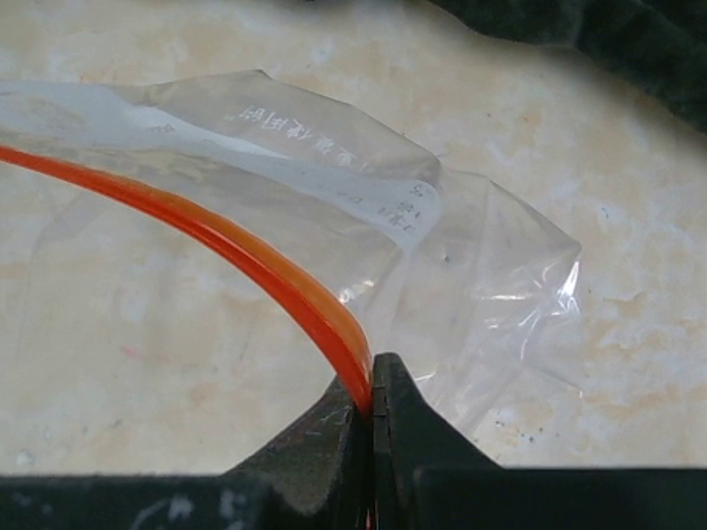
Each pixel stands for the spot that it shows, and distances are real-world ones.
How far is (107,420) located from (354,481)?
259 mm

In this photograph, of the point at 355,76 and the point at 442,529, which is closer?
the point at 442,529

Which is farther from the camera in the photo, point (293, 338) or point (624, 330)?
point (624, 330)

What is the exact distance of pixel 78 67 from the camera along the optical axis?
333 mm

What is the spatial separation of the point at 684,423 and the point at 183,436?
0.911 feet

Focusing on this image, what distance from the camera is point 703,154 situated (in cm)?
37.2

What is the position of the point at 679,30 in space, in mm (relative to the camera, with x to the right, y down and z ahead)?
(165, -119, 299)

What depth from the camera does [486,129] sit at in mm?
356

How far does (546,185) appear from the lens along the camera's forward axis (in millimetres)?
354

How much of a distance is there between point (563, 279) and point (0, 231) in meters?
0.299

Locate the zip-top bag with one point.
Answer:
[296,205]

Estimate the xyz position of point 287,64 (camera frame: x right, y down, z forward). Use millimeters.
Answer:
(-37, -113, 349)

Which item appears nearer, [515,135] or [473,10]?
[473,10]

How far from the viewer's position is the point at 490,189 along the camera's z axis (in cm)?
34.9

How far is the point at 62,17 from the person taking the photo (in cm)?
33.7

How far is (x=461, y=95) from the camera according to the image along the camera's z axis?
35.9 centimetres

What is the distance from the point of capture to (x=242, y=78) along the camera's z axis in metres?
0.343

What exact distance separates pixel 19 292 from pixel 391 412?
267 millimetres
